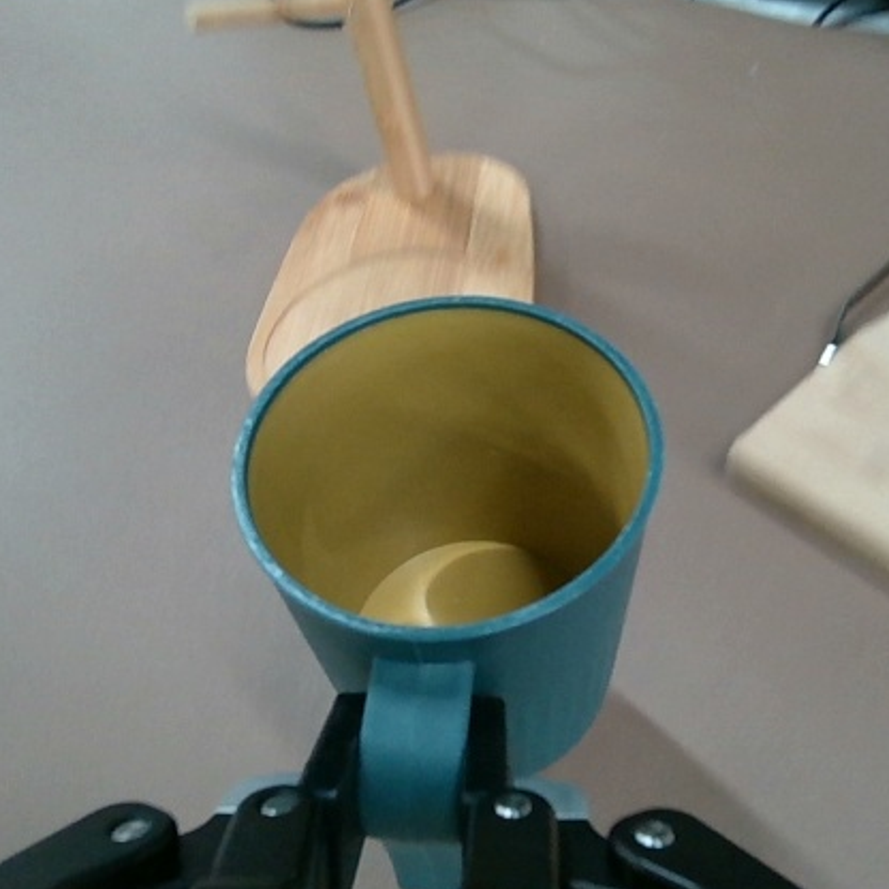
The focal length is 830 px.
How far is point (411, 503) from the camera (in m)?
0.224
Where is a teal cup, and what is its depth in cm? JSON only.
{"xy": [449, 464], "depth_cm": 21.8}
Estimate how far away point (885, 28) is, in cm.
51.1
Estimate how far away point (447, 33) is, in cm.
61.4
